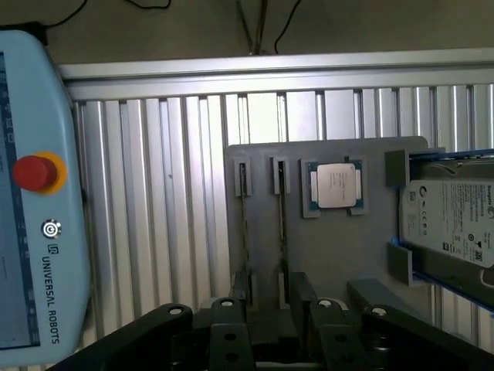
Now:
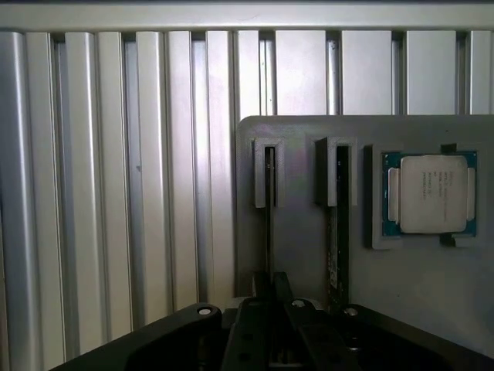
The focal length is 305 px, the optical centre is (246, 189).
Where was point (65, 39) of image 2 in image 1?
[127, 104]
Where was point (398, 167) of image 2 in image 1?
[316, 170]
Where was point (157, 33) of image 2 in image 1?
[179, 98]
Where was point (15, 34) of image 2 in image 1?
[98, 102]
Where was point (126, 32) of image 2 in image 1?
[161, 98]
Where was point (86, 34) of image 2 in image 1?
[138, 100]
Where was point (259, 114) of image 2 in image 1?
[239, 143]
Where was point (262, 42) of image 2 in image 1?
[240, 101]
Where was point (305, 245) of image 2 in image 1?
[267, 217]
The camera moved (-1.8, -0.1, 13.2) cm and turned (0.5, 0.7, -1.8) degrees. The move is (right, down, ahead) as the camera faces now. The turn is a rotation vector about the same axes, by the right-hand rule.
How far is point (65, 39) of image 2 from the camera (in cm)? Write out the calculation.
In image 1: (127, 104)
Lens distortion: small
Corrected for the turn = (127, 104) rotated by (-0.5, -0.7, 1.8) degrees = (126, 103)
Disparity in y = 103 − 39 = 64 px
Pixels from centre = 103 − 189 = -86 px
Depth = (focal length × move down − pixels from centre × move ahead) ÷ disparity = (305 × (-0.1) − (-86) × 13.2) ÷ 64 = (-30.5 − (-1135.2)) ÷ 64 = 1104.7 ÷ 64 = 17.3 cm
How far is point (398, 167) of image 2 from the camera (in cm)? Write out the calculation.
In image 1: (316, 170)
Lens distortion: small
Corrected for the turn = (316, 170) rotated by (-0.5, -0.7, 1.8) degrees = (313, 175)
Disparity in x = 313 − 398 = -85 px
Pixels from centre = 313 − 246 = 67 px
Depth = (focal length × move right − pixels from centre × move ahead) ÷ disparity = (305 × (-1.8) − 67 × 13.2) ÷ (-85) = (-549 − 884.4) ÷ (-85) = -1433.4 ÷ (-85) = 16.9 cm
